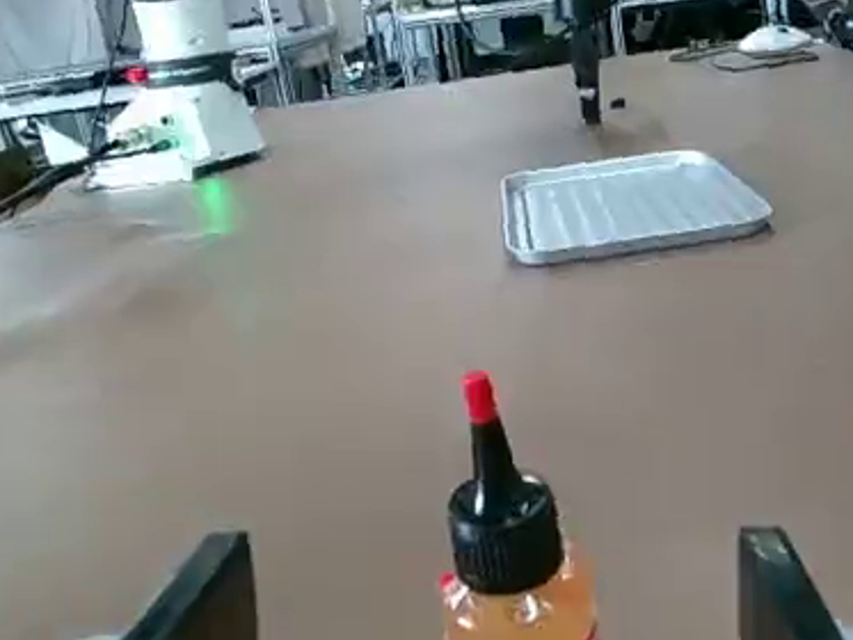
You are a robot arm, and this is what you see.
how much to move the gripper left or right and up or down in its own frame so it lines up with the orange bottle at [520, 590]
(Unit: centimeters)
Move 0.2 centimeters right and 2.1 centimeters down.

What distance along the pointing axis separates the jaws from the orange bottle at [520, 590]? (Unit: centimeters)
The orange bottle at [520, 590]: 2.1 centimeters.

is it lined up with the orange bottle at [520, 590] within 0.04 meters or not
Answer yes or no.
Yes.

